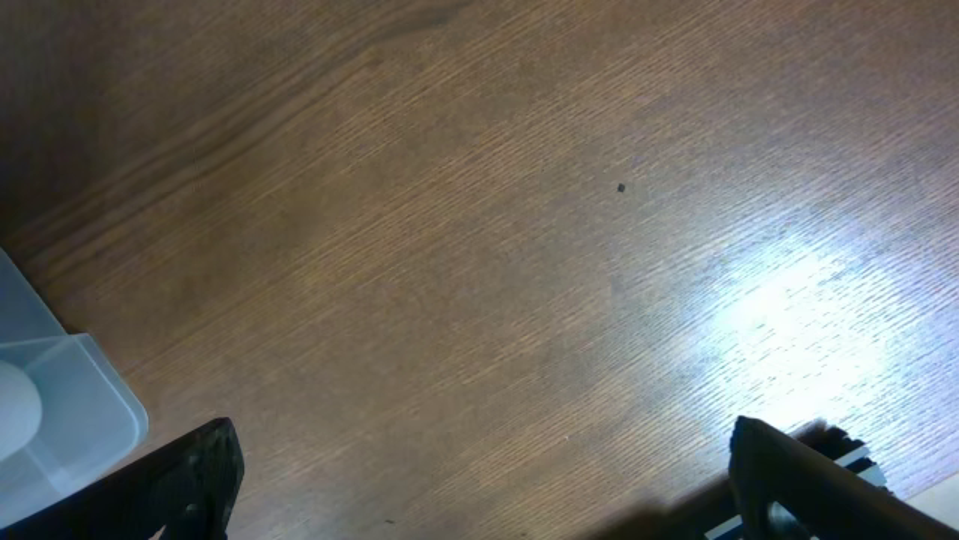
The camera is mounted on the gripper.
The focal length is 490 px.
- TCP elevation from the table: 18.9 cm
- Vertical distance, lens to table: 28.1 cm
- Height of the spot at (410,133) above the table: 0.0 cm
